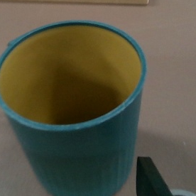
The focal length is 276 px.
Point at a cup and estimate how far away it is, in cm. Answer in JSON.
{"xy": [74, 129], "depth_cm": 11.9}
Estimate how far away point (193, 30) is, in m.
0.309
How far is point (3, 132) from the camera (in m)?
0.235
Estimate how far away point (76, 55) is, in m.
0.187
